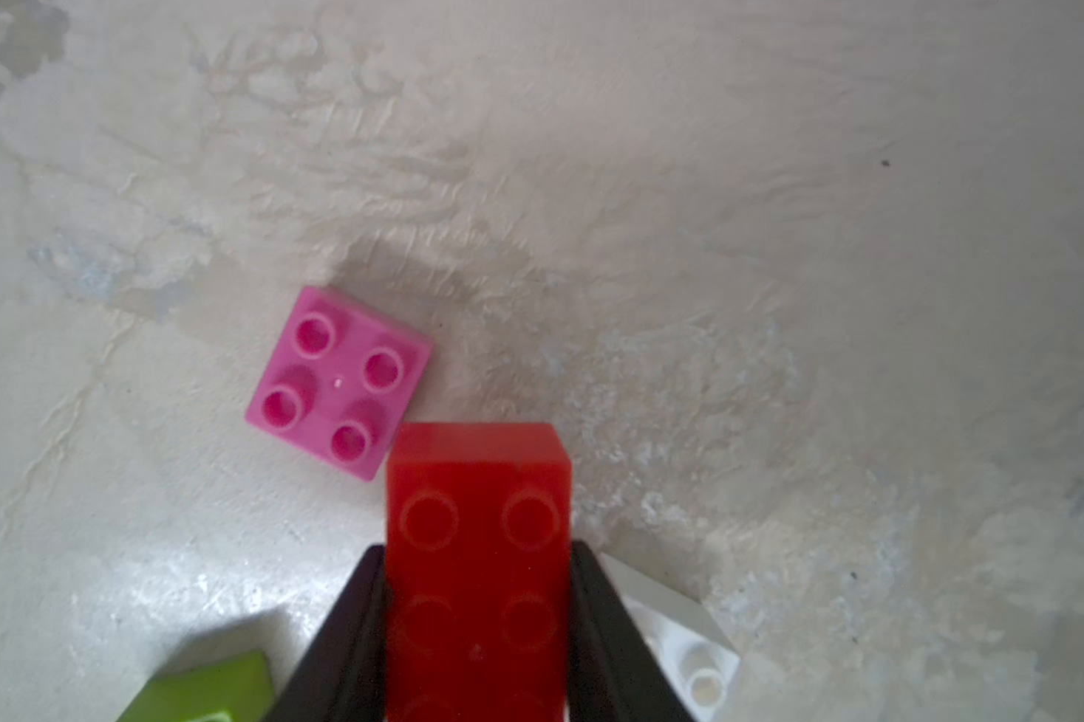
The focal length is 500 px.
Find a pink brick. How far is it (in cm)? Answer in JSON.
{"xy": [338, 382], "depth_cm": 11.2}
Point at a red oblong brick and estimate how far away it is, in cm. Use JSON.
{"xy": [479, 523], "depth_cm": 8.0}
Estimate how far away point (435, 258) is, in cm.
13.2
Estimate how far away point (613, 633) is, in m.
0.071
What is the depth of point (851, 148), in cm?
13.5
